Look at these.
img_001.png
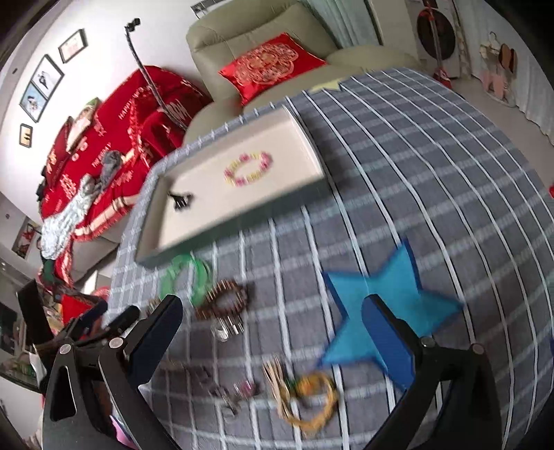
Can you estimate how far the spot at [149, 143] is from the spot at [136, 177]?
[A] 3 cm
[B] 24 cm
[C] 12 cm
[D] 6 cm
[B] 24 cm
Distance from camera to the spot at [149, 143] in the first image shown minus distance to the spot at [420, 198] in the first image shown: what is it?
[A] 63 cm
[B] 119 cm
[A] 63 cm
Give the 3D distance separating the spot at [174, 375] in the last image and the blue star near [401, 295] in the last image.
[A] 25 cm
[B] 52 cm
[A] 25 cm
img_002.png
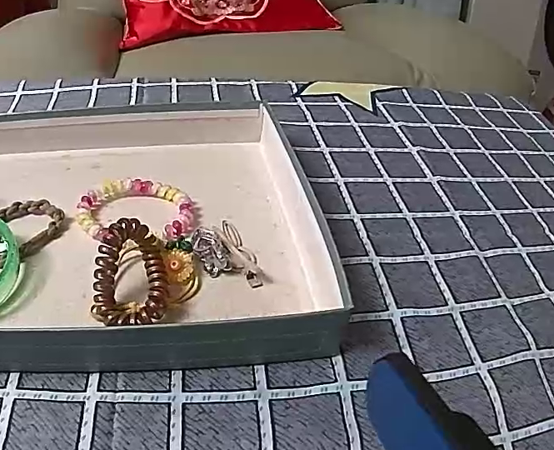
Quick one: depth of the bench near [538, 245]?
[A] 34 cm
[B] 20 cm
[A] 34 cm
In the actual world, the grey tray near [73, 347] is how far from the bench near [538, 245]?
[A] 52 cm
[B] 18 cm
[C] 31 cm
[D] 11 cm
[C] 31 cm
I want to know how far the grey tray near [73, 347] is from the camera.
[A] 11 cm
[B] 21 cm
[B] 21 cm
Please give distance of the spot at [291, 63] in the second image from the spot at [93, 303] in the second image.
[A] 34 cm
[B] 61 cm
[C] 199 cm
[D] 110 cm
[B] 61 cm
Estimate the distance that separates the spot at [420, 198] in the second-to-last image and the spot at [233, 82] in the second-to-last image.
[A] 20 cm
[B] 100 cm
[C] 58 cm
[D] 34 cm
[B] 100 cm
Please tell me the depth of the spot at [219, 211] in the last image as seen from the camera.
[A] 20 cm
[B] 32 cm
[B] 32 cm
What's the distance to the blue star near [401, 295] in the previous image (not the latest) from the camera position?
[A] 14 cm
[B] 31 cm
[A] 14 cm
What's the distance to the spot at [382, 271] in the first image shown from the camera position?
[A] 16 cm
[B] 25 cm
[A] 16 cm
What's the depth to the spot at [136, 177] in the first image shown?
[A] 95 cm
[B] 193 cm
[A] 95 cm
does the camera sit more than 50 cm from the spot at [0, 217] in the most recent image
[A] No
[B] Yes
[A] No
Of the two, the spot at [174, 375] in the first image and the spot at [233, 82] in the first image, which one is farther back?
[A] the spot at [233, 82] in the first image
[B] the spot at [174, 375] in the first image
[A] the spot at [233, 82] in the first image
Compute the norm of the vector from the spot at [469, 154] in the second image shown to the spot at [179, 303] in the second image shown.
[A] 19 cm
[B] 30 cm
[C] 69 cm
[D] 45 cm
[B] 30 cm
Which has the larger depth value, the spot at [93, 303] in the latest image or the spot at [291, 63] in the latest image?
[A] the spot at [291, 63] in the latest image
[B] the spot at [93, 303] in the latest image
[A] the spot at [291, 63] in the latest image
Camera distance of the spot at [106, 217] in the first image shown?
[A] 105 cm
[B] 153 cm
[A] 105 cm
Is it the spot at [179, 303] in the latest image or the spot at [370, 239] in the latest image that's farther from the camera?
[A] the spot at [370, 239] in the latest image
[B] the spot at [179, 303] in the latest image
[A] the spot at [370, 239] in the latest image
